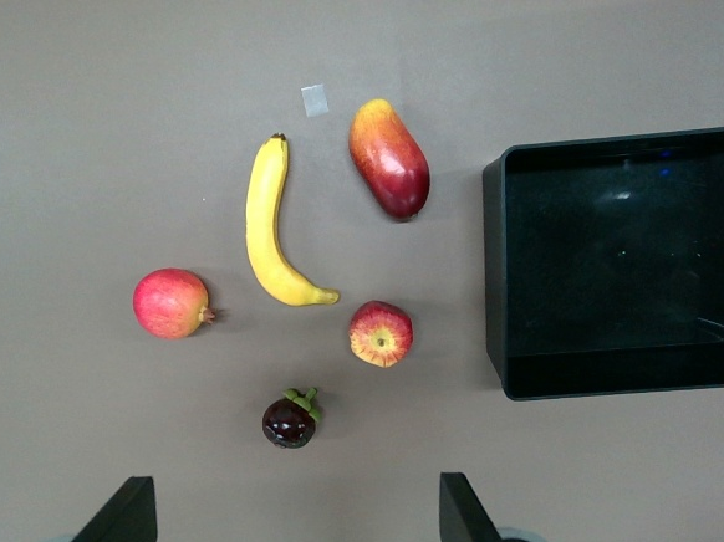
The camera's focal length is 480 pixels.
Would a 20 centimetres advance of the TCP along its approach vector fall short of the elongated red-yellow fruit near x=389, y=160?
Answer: Yes.
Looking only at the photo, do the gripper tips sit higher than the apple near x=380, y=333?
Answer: No.
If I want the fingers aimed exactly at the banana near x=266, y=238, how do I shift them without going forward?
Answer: Left 5.7 centimetres, then up 10.1 centimetres.
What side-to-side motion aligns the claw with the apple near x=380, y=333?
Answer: Right 6.0 centimetres.
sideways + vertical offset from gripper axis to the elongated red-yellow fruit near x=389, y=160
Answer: Right 6.7 centimetres, then up 17.3 centimetres.
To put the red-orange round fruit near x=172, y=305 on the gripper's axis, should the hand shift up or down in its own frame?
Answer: Up.
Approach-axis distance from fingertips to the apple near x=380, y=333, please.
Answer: 33.7 centimetres.
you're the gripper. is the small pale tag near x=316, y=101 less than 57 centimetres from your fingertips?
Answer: Yes.
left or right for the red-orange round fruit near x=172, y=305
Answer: Left.
